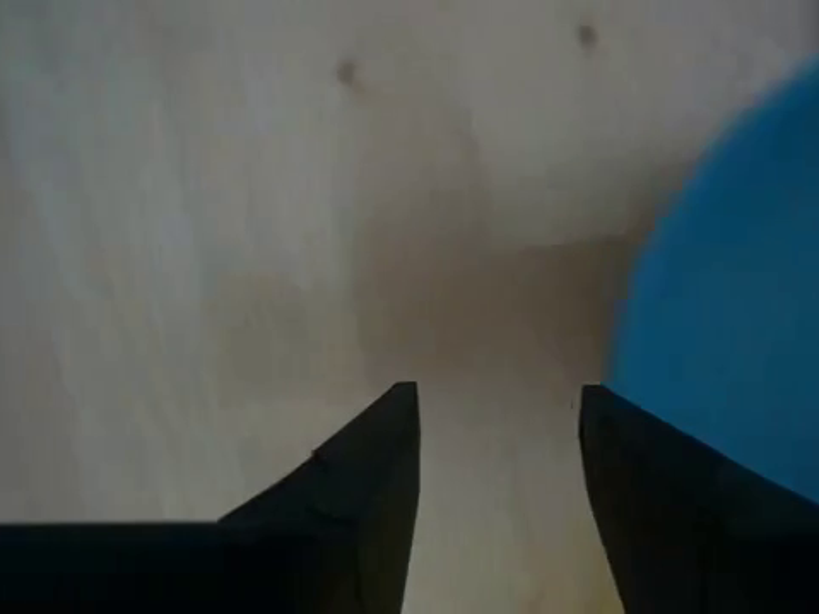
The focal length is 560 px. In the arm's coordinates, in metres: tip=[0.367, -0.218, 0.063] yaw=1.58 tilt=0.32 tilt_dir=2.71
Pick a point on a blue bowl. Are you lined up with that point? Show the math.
Blue bowl: pixel (811, 271)
Spot straight below the gripper: (449, 358)
Offset right in the image ≈ 0.096 m
Offset up in the image ≈ 0.026 m
Image right, in the arm's axes = (cos(yaw), sin(yaw)) = (cos(1.58), sin(1.58)) = (-0.009, 1.000)
Image up, in the arm's axes = (-sin(yaw), cos(yaw)) = (-1.000, -0.009)
Move = offset right · image right + offset up · image up = 0.096 · (-0.009, 1.000) + 0.026 · (-1.000, -0.009) = (-0.027, 0.096) m
Goal = tip + move = (0.367, -0.218) + (-0.027, 0.096) = (0.340, -0.122) m
Length of the move = √((-0.027)² + 0.096²) = 0.100 m
Lined up (within 0.02 m)? 0.100 ≥ 0.02, so no
